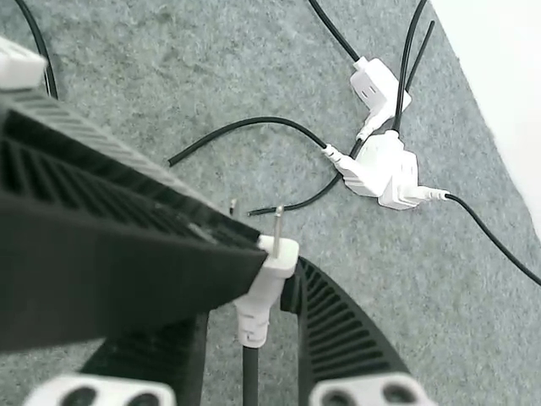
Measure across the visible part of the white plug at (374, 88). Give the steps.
Real span ≈ 5.7 cm
Opposite edges: (371, 60), (379, 127)
Apparent span = √((379 - 371)² + (127 - 60)²) = 67 px
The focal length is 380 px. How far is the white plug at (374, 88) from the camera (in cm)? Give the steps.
Distance from the camera = focal length · real span / apparent span = 380 · 5.7 / 67 = 32.3 cm
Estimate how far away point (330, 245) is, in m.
0.305
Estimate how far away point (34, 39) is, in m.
0.231
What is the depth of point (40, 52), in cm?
22.9
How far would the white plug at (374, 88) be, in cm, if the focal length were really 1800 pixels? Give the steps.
Distance from the camera = focal length · real span / apparent span = 1800 · 5.7 / 67 = 153.1 cm
